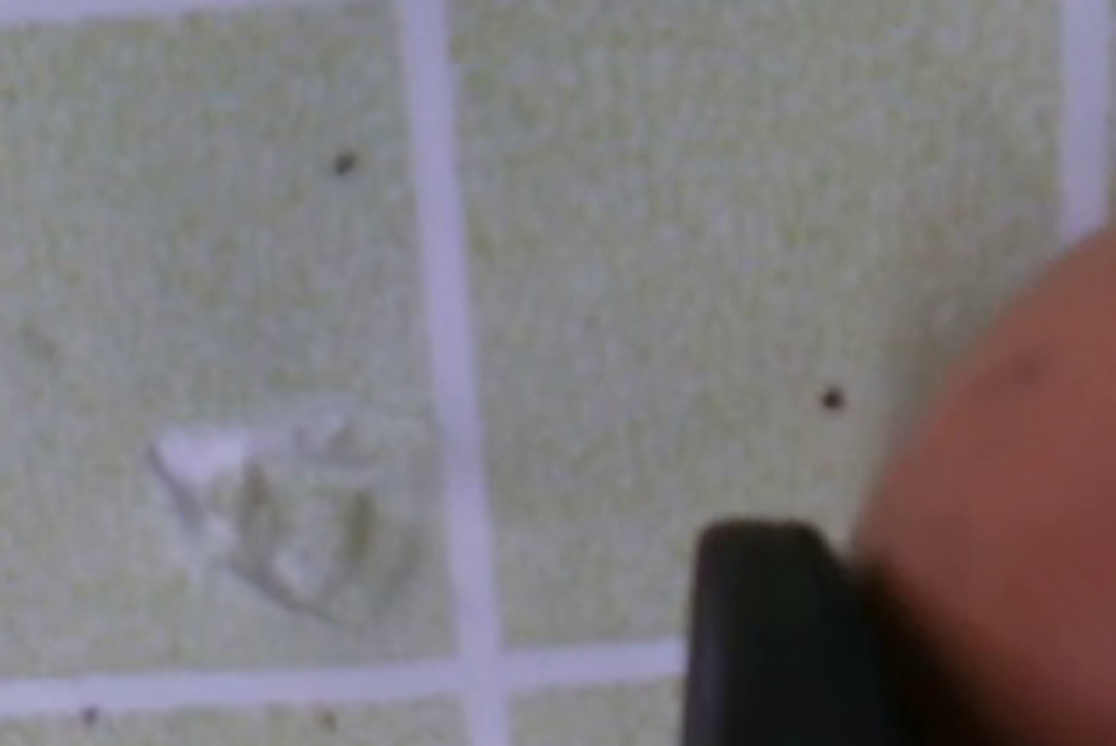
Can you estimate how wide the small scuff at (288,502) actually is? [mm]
17 millimetres
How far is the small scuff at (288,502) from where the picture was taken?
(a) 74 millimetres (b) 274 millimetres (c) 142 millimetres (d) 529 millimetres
(c) 142 millimetres
